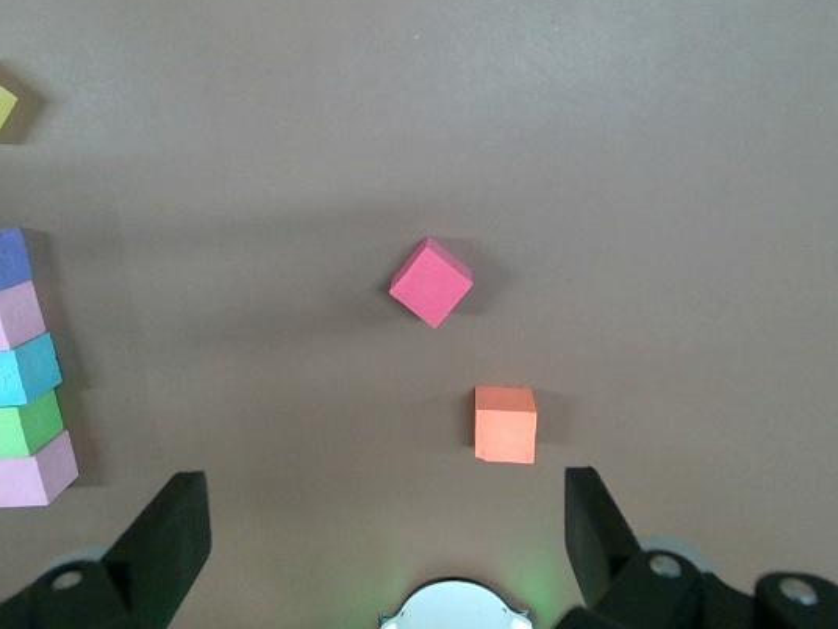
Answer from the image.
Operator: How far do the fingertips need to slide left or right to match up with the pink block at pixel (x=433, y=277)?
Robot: Roughly 2.0 cm to the right.
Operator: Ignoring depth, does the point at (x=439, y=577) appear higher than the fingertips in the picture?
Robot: No.
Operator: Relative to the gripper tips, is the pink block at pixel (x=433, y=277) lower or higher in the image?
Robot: In the image, the pink block at pixel (x=433, y=277) appears higher than the gripper tips.
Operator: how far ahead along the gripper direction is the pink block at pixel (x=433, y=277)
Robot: Roughly 42.7 cm ahead of the tips.
